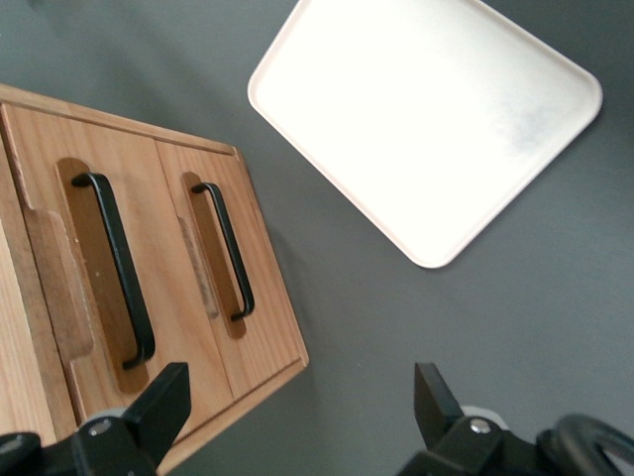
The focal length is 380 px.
(1) Distance of the point at 27,67 from the lens (mm)? Roughly is fine.
Solution: around 805 mm
(2) is the point at 458,317 closer than 800 mm to the camera
Solution: yes
(3) Could you estimate how far the point at 39,100 is from the camera (mm)? Roughly is fine.
Solution: around 330 mm
(4) Quick one: depth of the point at 272,287 (mm)? Roughly is fine.
Solution: around 541 mm
(5) Figure out the depth difference between the point at 361,86 and the closer point at 566,394
In mm, please. Roughly is fine.
Solution: around 75 mm
(6) How far from the camera would you say the point at 202,225 is (mm)? Roughly is fine.
Solution: around 456 mm
